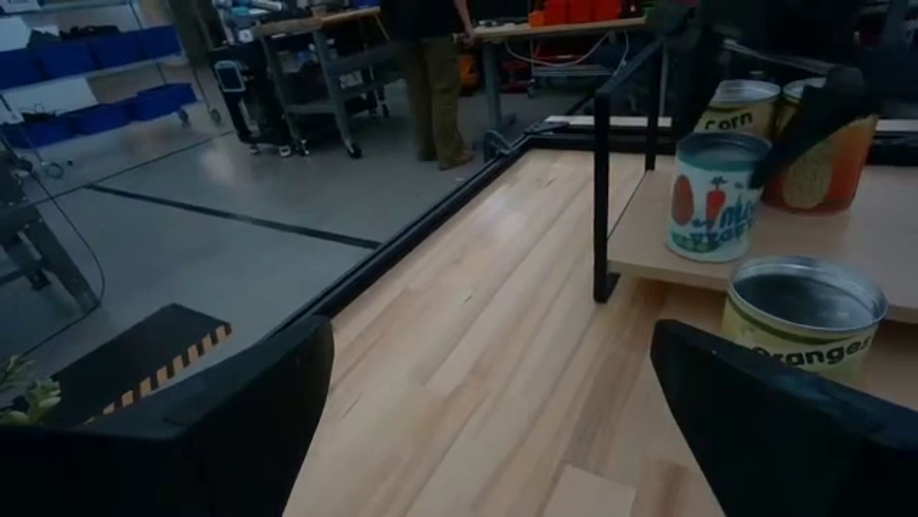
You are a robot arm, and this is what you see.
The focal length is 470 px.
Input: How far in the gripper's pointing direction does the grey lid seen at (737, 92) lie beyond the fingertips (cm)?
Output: 32 cm
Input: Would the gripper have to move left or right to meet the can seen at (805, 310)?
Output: right
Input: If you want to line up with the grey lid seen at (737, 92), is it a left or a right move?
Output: right
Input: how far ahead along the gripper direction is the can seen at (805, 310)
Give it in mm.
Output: 115 mm
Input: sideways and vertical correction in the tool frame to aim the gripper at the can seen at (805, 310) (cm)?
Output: right by 16 cm / down by 5 cm
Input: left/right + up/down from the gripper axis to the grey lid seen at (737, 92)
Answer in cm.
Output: right by 22 cm / up by 6 cm
